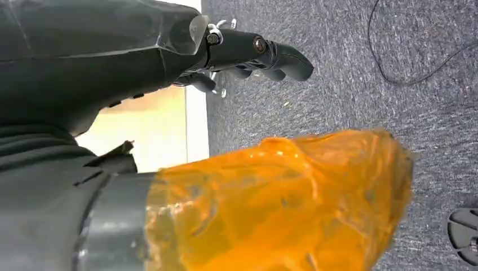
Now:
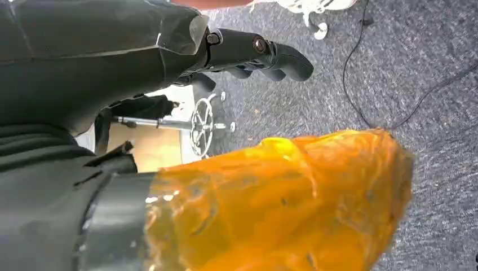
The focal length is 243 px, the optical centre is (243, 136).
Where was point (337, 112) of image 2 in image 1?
[354, 58]
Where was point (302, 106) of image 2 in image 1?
[317, 47]
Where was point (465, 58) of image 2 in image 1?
out of view
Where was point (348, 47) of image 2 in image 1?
out of view
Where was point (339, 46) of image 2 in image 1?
out of view
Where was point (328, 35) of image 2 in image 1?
out of view
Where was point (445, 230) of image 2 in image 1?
[430, 189]
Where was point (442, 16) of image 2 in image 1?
out of view
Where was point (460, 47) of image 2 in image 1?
out of view
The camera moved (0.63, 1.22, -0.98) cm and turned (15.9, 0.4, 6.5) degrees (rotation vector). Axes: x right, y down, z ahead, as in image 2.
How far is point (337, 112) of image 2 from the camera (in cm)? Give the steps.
Match in image 1: (354, 58)
Lens distortion: small
Without the rotation = (354, 58) rotated by (-15.9, -0.4, -6.5) degrees = (341, 117)
Disparity in y = 117 - 112 = 5 px, too small to triangulate
Estimated depth ~ 64.1 cm
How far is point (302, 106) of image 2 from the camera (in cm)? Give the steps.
Match in image 1: (317, 47)
Lens distortion: small
Without the rotation = (317, 47) rotated by (-15.9, -0.4, -6.5) degrees = (304, 111)
Disparity in y = 111 - 106 = 5 px, too small to triangulate
Estimated depth ~ 75.2 cm
